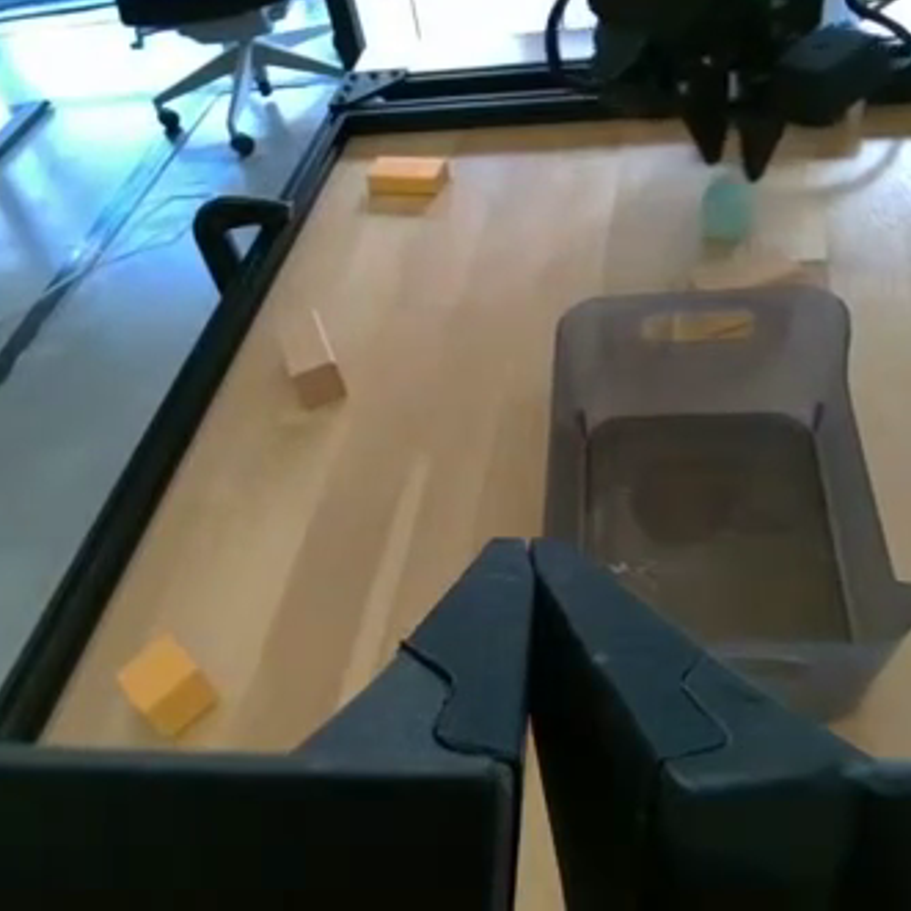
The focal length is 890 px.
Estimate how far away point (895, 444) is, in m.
0.465
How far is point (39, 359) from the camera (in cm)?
219.6
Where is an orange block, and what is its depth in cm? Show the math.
Pixel: (166, 686)
Edge pixels: (138, 657), (199, 718)
Size in the image = √((199 − 138)² + (718 − 657)²) = 86 px
Real size ≈ 4.1 cm
Depth = focal length × real size ÷ size in the image = 890 × 4.1 ÷ 86 = 42.4 cm
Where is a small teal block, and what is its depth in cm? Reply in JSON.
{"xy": [727, 205], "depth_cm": 62.6}
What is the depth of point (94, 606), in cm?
48.5
